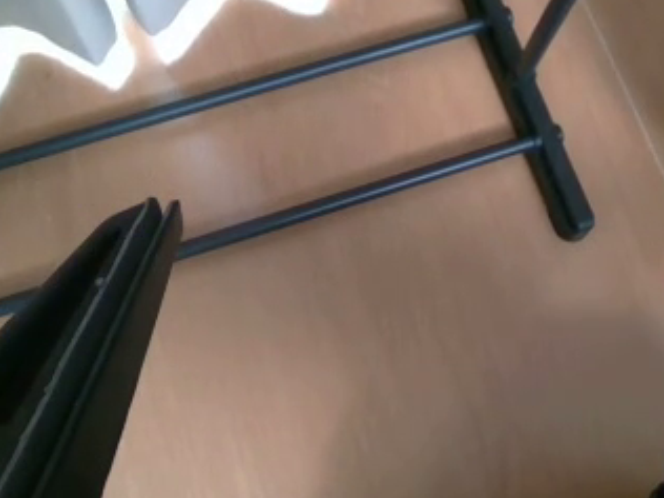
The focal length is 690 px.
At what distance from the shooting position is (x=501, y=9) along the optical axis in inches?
32.19

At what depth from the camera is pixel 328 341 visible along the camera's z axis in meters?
0.758

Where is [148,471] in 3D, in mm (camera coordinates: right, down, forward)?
(-190, 231, 728)

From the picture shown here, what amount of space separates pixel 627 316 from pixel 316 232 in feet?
1.202

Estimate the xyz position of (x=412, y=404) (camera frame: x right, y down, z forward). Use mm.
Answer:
(89, 168, 741)

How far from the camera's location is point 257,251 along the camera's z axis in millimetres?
784

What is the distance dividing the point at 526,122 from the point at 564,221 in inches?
4.91

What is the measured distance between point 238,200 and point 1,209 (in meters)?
0.266

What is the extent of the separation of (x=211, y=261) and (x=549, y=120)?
41.9 cm

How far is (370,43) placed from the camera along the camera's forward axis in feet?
2.787

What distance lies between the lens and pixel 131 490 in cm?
72.3

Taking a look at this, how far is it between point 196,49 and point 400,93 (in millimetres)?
253

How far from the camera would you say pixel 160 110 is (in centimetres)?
80.3

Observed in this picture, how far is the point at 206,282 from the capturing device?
775 millimetres

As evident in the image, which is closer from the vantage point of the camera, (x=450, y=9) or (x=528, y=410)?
(x=528, y=410)

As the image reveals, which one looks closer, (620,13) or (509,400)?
(509,400)

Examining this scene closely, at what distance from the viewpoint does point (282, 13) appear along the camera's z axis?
2.813 feet

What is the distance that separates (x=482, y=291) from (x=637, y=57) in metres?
0.366

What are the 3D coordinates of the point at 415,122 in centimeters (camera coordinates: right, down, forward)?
(10.0, -15.2, 81.9)

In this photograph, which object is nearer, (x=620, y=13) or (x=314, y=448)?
(x=314, y=448)

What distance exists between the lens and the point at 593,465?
72.4 centimetres
